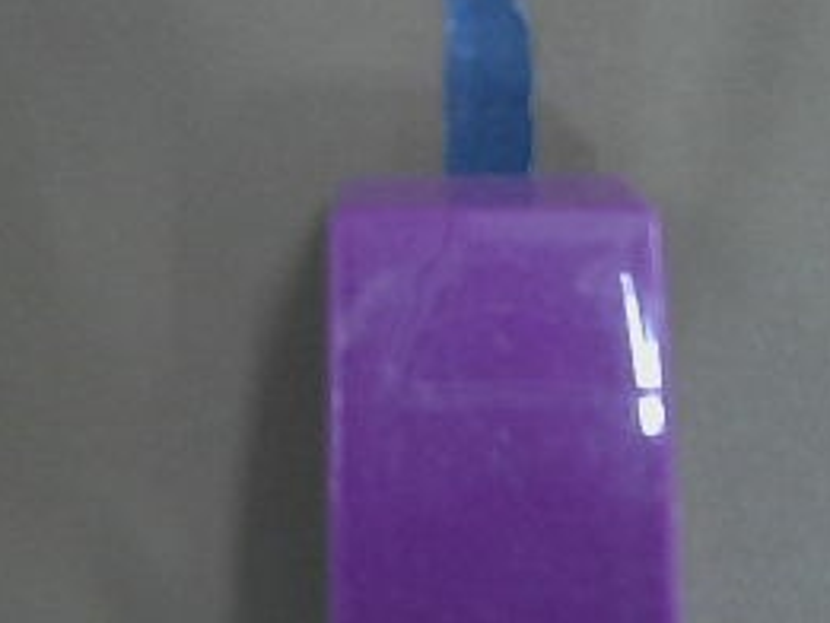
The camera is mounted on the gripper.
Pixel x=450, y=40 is 0.0 inches above the table.
